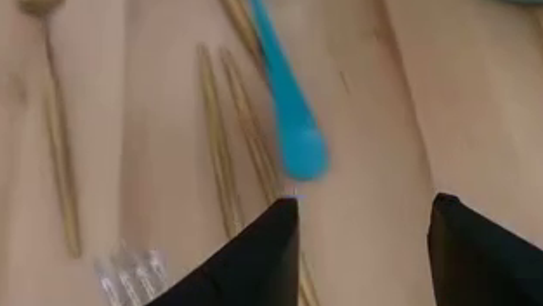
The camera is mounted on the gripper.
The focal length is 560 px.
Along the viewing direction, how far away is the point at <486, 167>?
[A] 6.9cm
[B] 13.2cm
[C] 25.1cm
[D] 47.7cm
C
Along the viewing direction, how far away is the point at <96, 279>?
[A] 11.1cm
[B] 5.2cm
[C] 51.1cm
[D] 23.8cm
D
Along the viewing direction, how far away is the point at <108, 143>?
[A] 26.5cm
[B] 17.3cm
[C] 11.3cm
A
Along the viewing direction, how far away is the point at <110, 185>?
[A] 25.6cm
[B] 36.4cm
A
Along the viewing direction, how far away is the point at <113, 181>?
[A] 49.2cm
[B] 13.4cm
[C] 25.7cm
C
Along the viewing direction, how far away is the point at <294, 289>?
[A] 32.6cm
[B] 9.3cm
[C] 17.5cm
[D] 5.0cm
B
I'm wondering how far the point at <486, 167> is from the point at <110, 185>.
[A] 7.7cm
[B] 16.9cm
B
